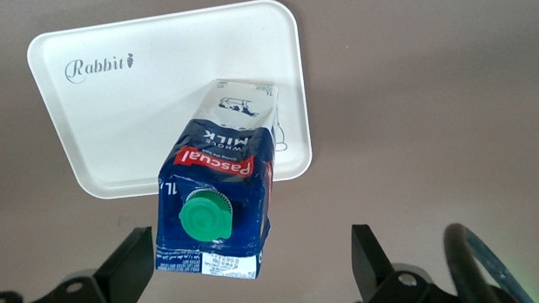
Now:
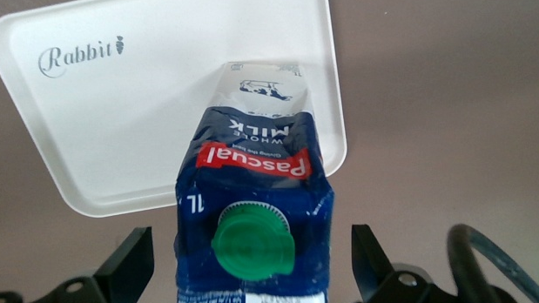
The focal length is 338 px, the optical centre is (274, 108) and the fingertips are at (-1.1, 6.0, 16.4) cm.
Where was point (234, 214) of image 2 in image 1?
[195, 197]
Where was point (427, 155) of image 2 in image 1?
[382, 165]
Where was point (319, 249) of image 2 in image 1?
[252, 225]
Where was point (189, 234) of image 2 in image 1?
[165, 209]
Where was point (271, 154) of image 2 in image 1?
[229, 158]
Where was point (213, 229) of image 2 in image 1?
[181, 206]
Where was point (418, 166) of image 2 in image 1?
[374, 174]
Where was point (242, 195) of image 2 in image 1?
[202, 185]
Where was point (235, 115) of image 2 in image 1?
[210, 126]
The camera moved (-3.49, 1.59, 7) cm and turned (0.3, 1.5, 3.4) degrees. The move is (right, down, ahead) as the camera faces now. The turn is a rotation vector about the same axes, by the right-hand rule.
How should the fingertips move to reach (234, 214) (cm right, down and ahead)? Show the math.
Same point in image 1: (195, 197)
Lens distortion: small
Without the rotation = (195, 197) rotated by (-0.3, -1.5, -3.4) degrees = (191, 204)
Parallax in x = 191 - 234 = -43 px
Pixels from centre = 191 - 274 = -83 px
Depth = (focal length × move right - pixels from centre × move ahead) / parallax = (338 × (-3.49) - (-83) × 7) / (-43) = (-1179.62 - (-581)) / (-43) = -598.62 / (-43) = 13.9 cm
Right of the camera = (x - centre x) × depth / focal length = (234 - 274) × 13.9 / 338 = -1.6 cm
Down from the camera = (y - centre y) × depth / focal length = (214 - 108) × 13.9 / 338 = 4.4 cm
Offset = (right, down, depth) - fingertips = (-1.6, 4.4, 13.9) - (-1.1, 6.0, 16.4) = (-0.5, -1.6, -2.5) cm
Would the fingertips close on that exact spot? no
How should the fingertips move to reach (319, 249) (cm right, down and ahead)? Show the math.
Same point in image 1: (252, 225)
Lens distortion: small
Without the rotation = (252, 225) rotated by (-0.3, -1.5, -3.4) degrees = (250, 229)
Parallax in x = 250 - 319 = -69 px
Pixels from centre = 250 - 274 = -24 px
Depth = (focal length × move right - pixels from centre × move ahead) / parallax = (338 × (-3.49) - (-24) × 7) / (-69) = (-1179.62 - (-168)) / (-69) = -1011.62 / (-69) = 14.7 cm
Right of the camera = (x - centre x) × depth / focal length = (319 - 274) × 14.7 / 338 = 2.0 cm
Down from the camera = (y - centre y) × depth / focal length = (249 - 108) × 14.7 / 338 = 6.1 cm
Offset = (right, down, depth) - fingertips = (2.0, 6.1, 14.7) - (-1.1, 6.0, 16.4) = (3.1, 0.1, -1.7) cm
Would the fingertips close on that exact spot? maybe
